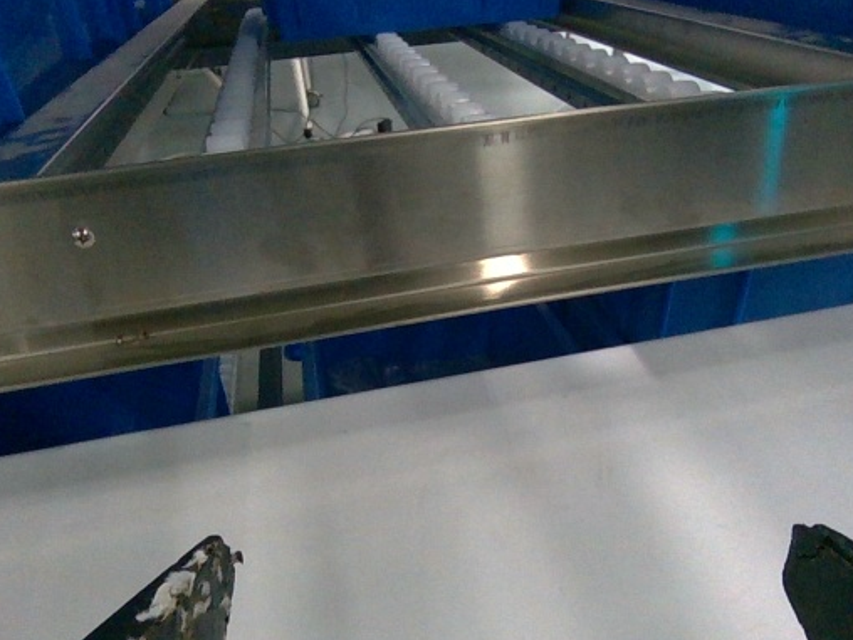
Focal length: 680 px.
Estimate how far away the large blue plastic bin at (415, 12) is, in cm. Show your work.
Real span: about 32.3 cm
Endpoints: (267, 12), (556, 12)
Span in pixels = 556 - 267 = 289 px
Depth = focal length * real span / span in pixels = 680 * 32.3 / 289 = 76.0 cm
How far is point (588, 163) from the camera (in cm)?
33.2
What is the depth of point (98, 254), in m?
0.299
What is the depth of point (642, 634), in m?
0.321
